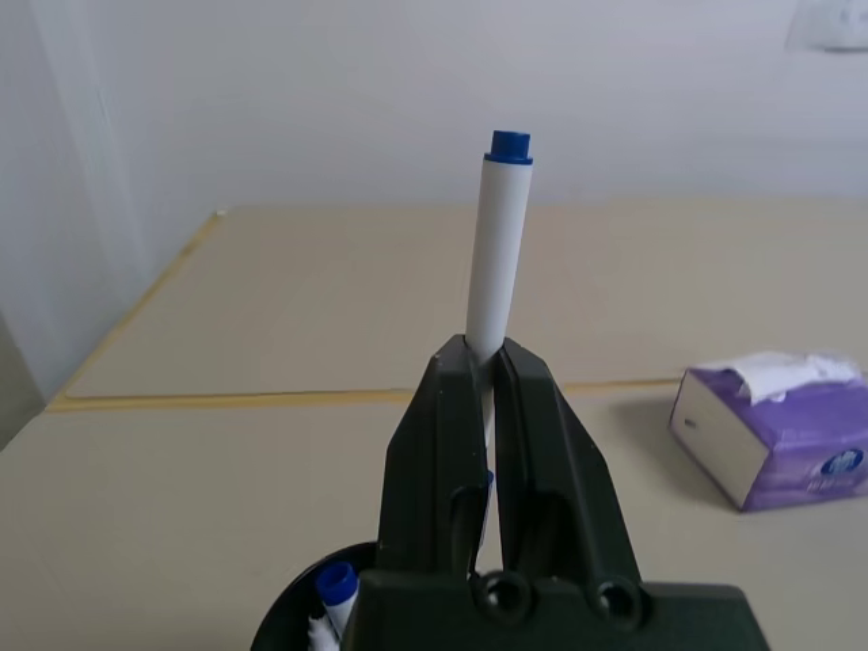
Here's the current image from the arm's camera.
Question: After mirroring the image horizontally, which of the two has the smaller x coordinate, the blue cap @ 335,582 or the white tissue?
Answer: the white tissue

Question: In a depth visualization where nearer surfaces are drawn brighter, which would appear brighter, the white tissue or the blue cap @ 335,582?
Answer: the blue cap

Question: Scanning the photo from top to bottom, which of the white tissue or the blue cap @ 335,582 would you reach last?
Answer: the blue cap

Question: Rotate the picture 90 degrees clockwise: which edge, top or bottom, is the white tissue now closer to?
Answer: bottom

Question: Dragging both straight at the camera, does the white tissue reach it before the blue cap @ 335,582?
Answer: no

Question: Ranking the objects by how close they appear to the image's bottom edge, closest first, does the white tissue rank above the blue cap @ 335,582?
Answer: no

